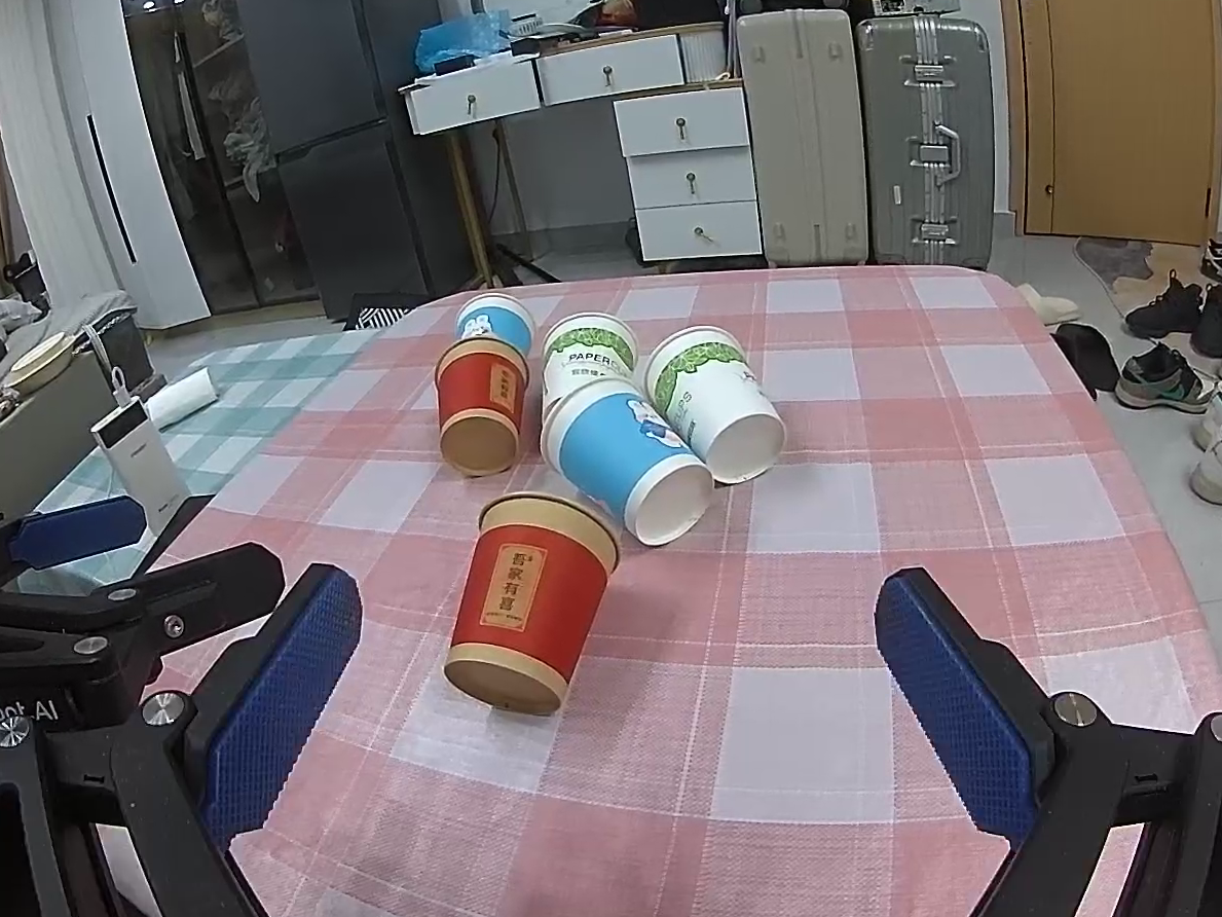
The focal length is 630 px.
Seen by the camera, which item is not farther left, the red cup at (x=477, y=374) or the white-and-green cup at (x=700, y=383)?
the white-and-green cup

Which side of the frame, left or right, would you cut away to lose the red cup at (x=477, y=374) while keeping the white-and-green cup at (x=700, y=383)?
left

